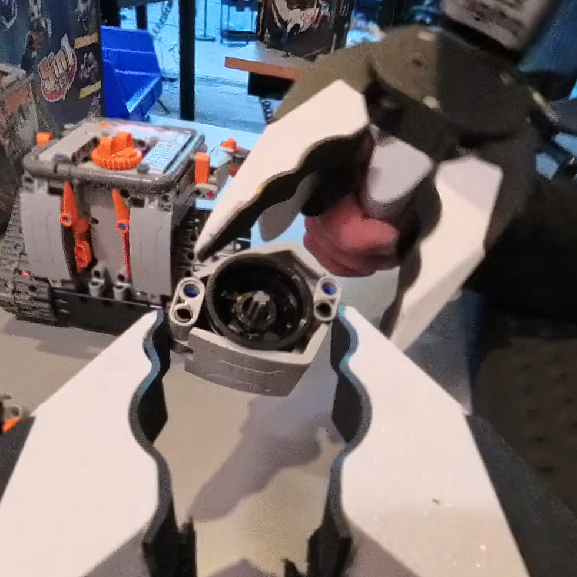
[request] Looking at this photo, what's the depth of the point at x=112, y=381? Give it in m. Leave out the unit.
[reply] 0.096
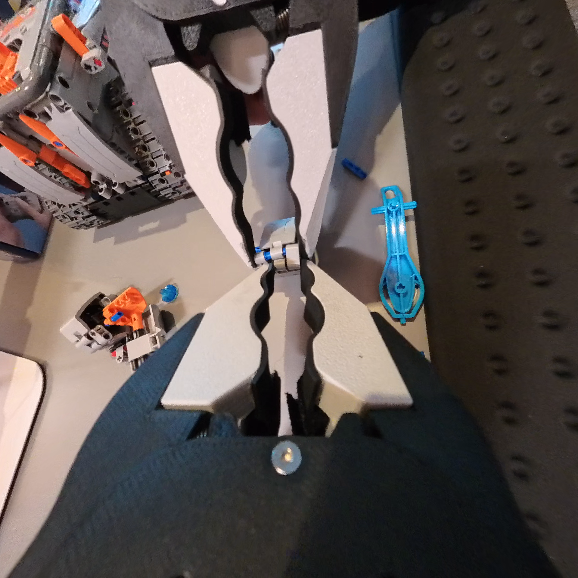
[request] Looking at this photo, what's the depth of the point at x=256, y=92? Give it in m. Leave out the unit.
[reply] 0.133
